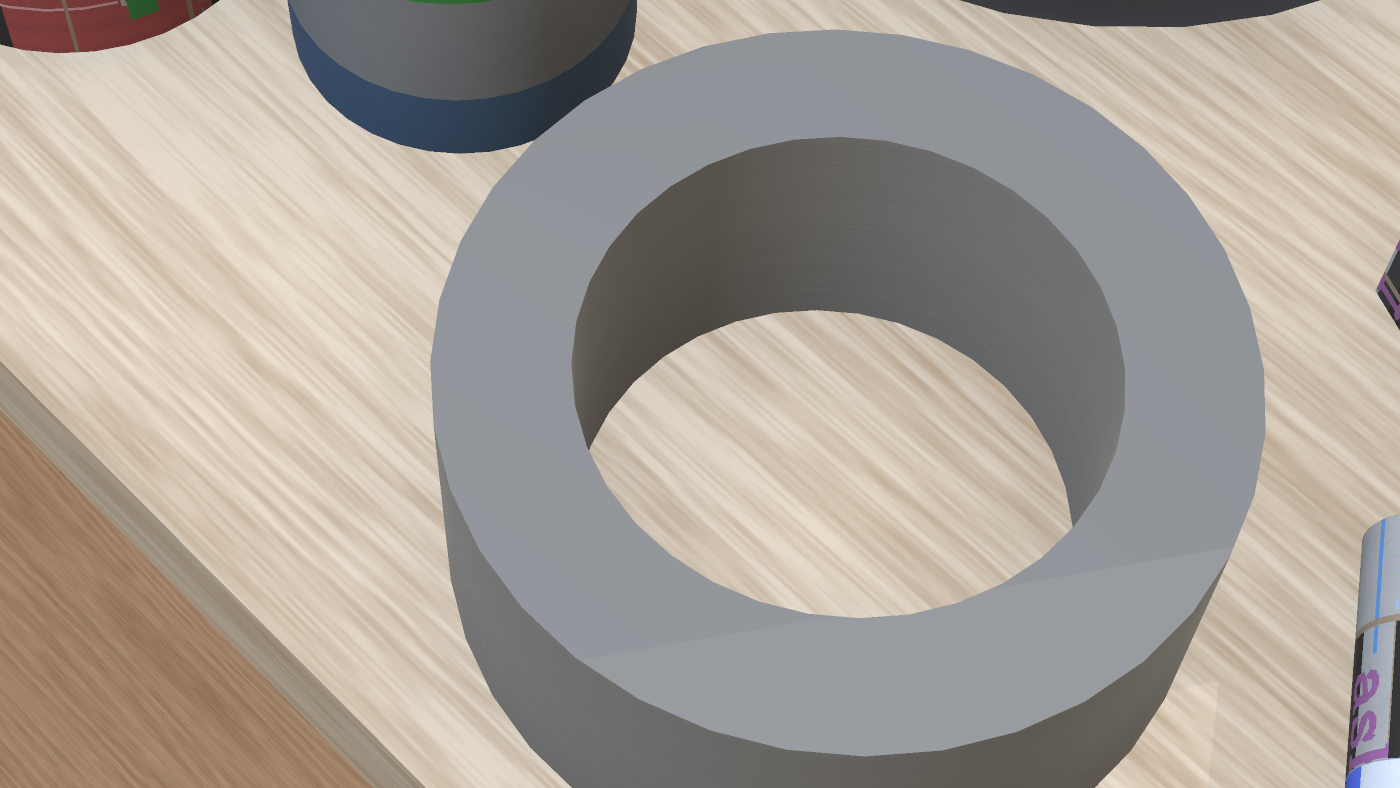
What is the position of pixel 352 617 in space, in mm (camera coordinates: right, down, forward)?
(-52, 33, 404)

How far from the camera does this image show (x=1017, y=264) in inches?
15.75

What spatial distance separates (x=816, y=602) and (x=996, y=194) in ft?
0.220

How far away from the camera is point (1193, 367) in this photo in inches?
14.72

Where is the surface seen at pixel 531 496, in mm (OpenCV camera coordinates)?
(-22, 14, 361)

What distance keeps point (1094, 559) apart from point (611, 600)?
6.4 cm

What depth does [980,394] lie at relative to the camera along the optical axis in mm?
426

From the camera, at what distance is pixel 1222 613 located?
1.342 feet

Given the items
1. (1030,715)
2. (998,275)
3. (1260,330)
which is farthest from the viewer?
(1260,330)

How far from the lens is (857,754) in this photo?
34.4 cm

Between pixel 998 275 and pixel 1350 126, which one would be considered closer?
pixel 998 275

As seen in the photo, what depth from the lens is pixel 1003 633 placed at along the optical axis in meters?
0.353

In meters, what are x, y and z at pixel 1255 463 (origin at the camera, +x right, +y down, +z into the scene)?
(0.075, 0.009, 0.367)

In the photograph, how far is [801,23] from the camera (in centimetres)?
46.1

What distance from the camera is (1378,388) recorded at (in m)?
0.429

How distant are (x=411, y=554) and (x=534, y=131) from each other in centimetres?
7.8

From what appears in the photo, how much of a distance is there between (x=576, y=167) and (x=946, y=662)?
9.1 cm

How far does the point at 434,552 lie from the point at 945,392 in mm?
84

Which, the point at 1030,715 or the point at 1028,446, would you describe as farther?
the point at 1028,446

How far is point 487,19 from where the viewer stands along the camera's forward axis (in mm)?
415

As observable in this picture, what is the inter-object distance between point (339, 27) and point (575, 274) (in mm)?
74

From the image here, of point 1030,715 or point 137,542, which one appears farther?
point 137,542

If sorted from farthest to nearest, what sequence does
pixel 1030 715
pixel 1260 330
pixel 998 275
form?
pixel 1260 330 > pixel 998 275 > pixel 1030 715
